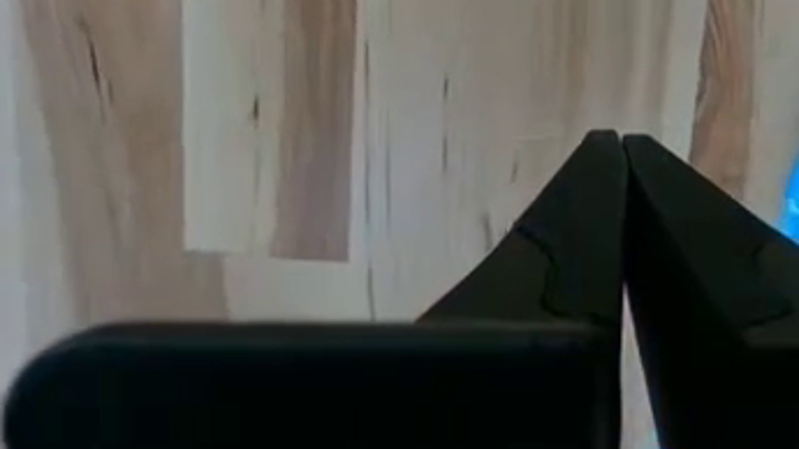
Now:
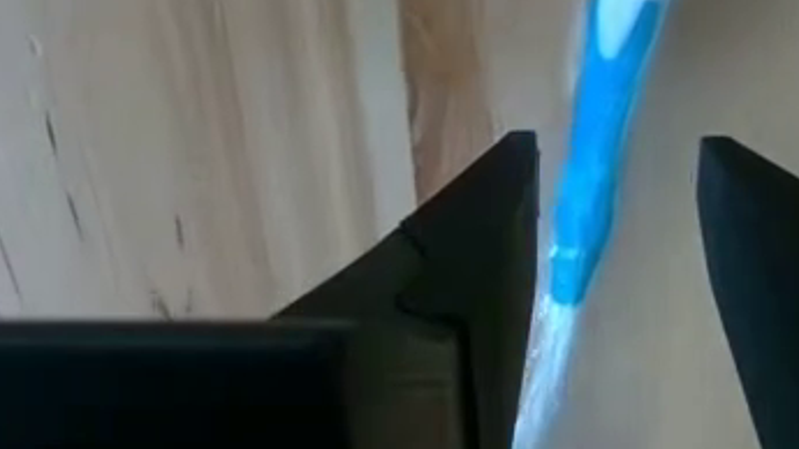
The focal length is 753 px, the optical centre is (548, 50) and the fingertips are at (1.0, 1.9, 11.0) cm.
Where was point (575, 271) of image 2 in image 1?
out of view
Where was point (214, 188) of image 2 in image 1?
[547, 142]
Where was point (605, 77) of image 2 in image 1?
out of view
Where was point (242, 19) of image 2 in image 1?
[598, 21]
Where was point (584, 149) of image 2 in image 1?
out of view
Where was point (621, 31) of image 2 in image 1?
out of view
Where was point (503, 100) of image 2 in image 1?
[765, 95]
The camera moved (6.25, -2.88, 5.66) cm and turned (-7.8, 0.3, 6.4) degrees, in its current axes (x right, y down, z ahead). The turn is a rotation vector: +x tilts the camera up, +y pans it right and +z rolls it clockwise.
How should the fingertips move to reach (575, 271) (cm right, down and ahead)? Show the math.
In image 1: out of view, so can't triangulate
Estimated depth ≈ 14.4 cm
Right of the camera = (x - centre x) × depth / focal length = (575 - 548) × 14.4 / 753 = 0.5 cm
Down from the camera = (y - centre y) × depth / focal length = (271 - 50) × 14.4 / 753 = 4.2 cm
Offset = (right, down, depth) - fingertips = (0.5, 4.2, 14.4) - (1.0, 1.9, 11.0) = (-0.5, 2.3, 3.4) cm
Would closing now pinch that exact spot? no
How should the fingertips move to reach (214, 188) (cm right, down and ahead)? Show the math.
In image 1: (547, 142)
Lens distortion: small
With the camera's turn undone = (547, 142) rotated by (7.8, -0.3, -6.4) degrees = (548, 39)
Shift in x = 548 - 214 = 334 px
Pixels from centre = 548 - 548 = 0 px
Depth = (focal length × move right - pixels from centre × move ahead) / shift = (753 × 6.25 - 0 × 5.66) / 334 = (4706.25 - 0) / 334 = 4706.25 / 334 = 14.1 cm
Right of the camera = (x - centre x) × depth / focal length = (214 - 548) × 14.1 / 753 = -6.3 cm
Down from the camera = (y - centre y) × depth / focal length = (188 - 50) × 14.1 / 753 = 2.6 cm
Offset = (right, down, depth) - fingertips = (-6.3, 2.6, 14.1) - (1.0, 1.9, 11.0) = (-7.3, 0.7, 3.1) cm
Would closing now pinch that exact spot? no
